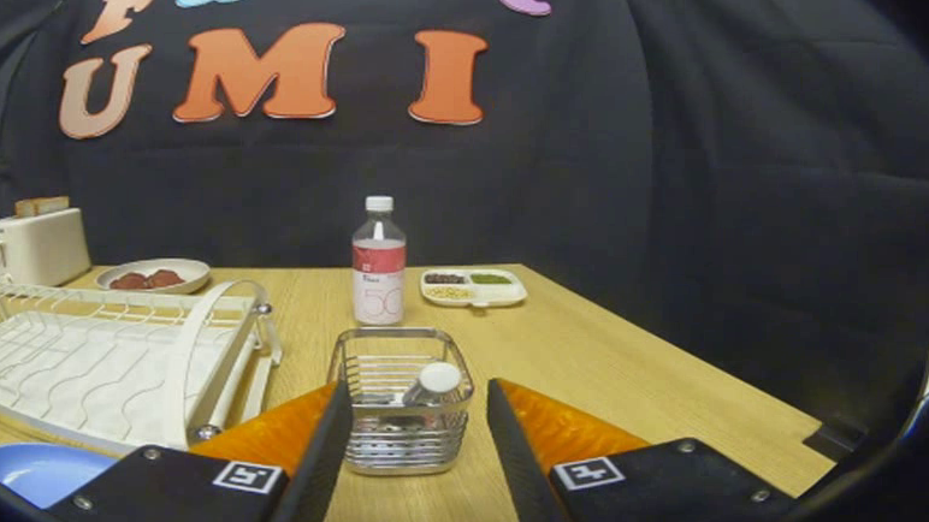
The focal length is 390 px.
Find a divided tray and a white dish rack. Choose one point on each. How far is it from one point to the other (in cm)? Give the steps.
Divided tray: pixel (473, 286), depth ≈ 58.4 cm
White dish rack: pixel (89, 362), depth ≈ 30.0 cm
Offset across the image ≈ 44.2 cm
Depth offset = 58.4 − 30.0 = 28.4 cm
Distance = √(offset across the image² + depth offset²) = √(44.2² + 28.4²) = 52.5 cm
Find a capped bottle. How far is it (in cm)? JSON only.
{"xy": [379, 261], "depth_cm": 43.9}
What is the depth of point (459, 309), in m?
0.518
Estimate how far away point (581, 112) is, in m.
0.760
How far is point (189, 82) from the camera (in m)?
0.625
